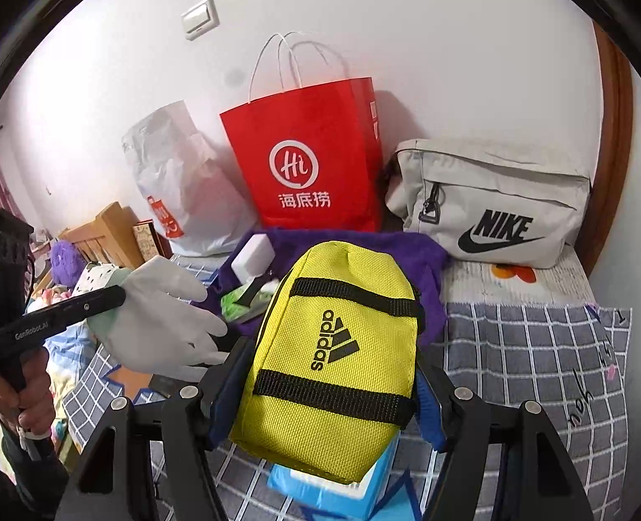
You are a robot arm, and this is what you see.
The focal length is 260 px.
Which is closest to the camera between the white glove @ x=163, y=321 and the grey Nike bag @ x=488, y=200?
A: the grey Nike bag
B: the white glove
Answer: B: the white glove
how far the white glove @ x=163, y=321 from the spot at x=437, y=82
A: 102 cm
B: 50 cm
Answer: B: 50 cm
Please identify which of the spot at x=463, y=396 and the spot at x=282, y=223 is nearest the camera.
A: the spot at x=463, y=396
B: the spot at x=282, y=223
Answer: A: the spot at x=463, y=396
Find the depth of the spot at x=257, y=100.
A: 80 cm
B: 33 cm
C: 51 cm
Answer: B: 33 cm
What's the camera's distance to the spot at x=252, y=255?
A: 40 cm
B: 24 cm
Answer: A: 40 cm
Can you see whether the spot at x=534, y=222 or the spot at x=437, y=82 is farther from the camera?
A: the spot at x=437, y=82
B: the spot at x=534, y=222
Answer: A: the spot at x=437, y=82
Quick one: depth of the spot at x=135, y=189?
A: 73 cm
B: 41 cm
C: 23 cm
Answer: A: 73 cm
